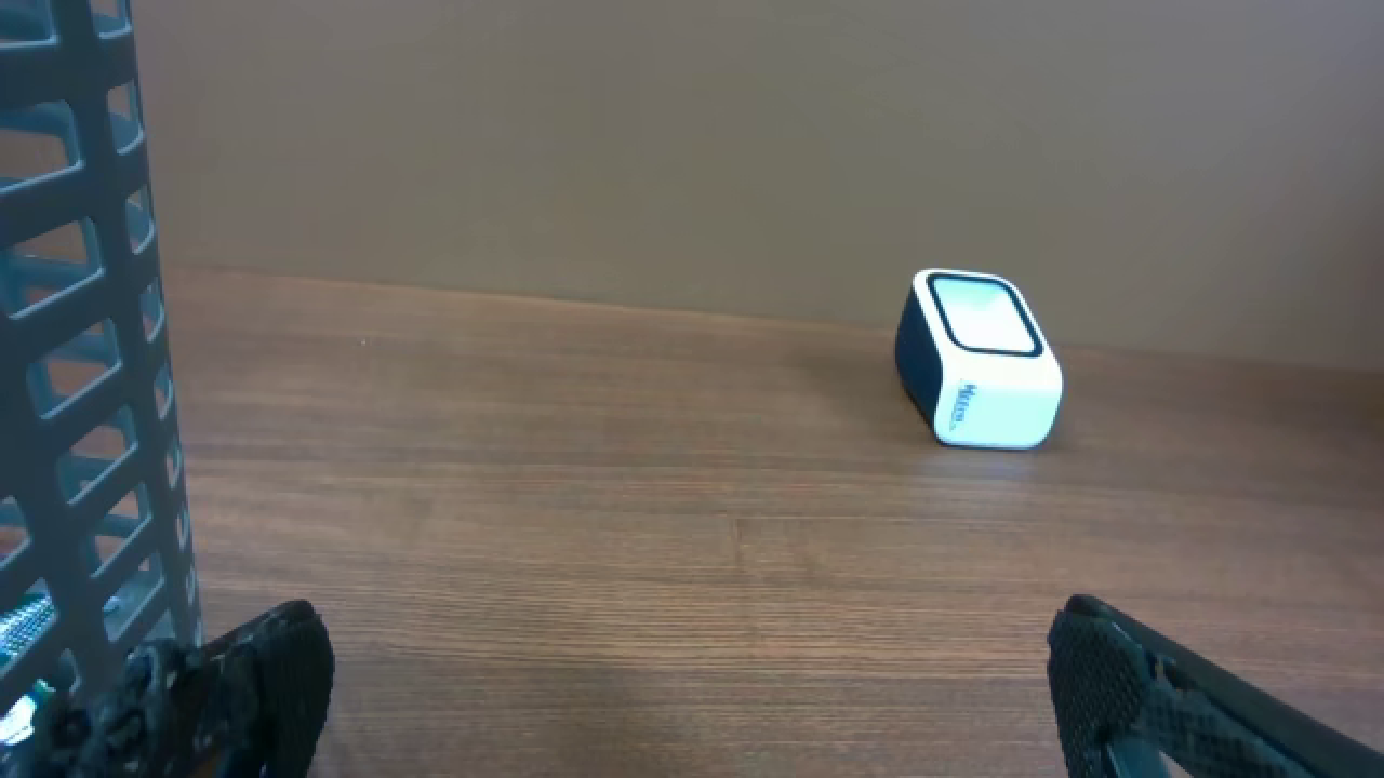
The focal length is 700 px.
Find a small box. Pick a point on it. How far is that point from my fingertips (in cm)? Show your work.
Where the fingertips would meet: pixel (688, 638), depth: about 9.5 cm
Small box: pixel (974, 355), depth: about 46.6 cm
Ahead = object depth - fingertip depth = 46.6 - 9.5 = 37.1 cm
Right of the fingertips: about 18.6 cm
Down from the fingertips: about -5.7 cm
Distance = sqrt(ahead^2 + right^2 + down^2) = sqrt(37.1^2 + 18.6^2 + (-5.7)^2) = 41.9 cm
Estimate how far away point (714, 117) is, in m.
0.544
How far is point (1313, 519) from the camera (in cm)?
45.7
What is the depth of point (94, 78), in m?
0.136
